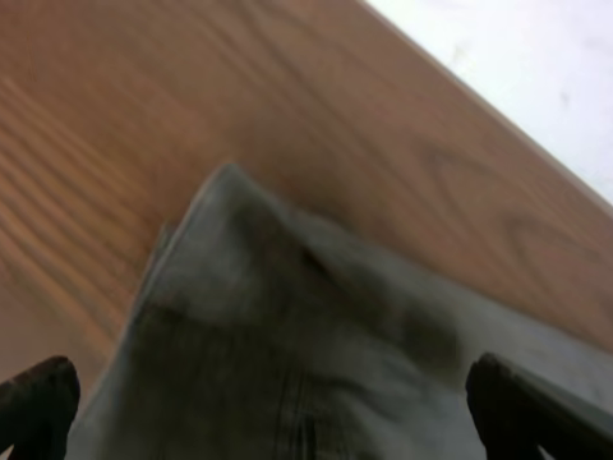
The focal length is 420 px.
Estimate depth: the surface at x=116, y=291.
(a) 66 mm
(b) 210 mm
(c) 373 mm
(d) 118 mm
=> b
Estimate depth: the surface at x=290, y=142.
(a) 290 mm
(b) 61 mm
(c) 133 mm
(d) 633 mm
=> a
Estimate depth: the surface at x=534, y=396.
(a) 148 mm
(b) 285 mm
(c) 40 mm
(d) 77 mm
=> d
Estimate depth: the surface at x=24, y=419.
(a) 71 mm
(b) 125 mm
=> a
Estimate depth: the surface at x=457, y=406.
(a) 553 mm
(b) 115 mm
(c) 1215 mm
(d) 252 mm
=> d
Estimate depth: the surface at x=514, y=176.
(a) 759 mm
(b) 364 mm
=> b
